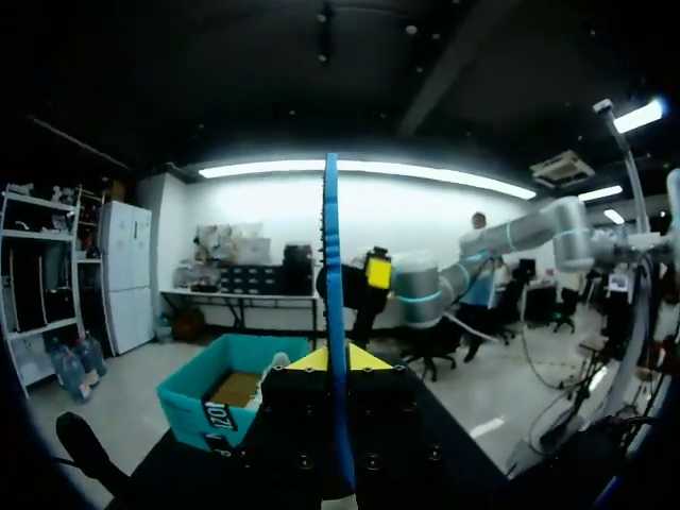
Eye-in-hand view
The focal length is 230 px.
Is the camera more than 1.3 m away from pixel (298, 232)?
yep
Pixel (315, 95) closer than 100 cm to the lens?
nope
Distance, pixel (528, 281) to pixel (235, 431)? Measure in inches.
About 174.5 in, straight-line.
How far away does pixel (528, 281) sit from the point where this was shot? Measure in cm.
Approximately 297.3 cm.
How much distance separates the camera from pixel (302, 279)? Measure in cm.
Maybe 276.3 cm.
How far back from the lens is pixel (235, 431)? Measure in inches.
Around 11.2 in.
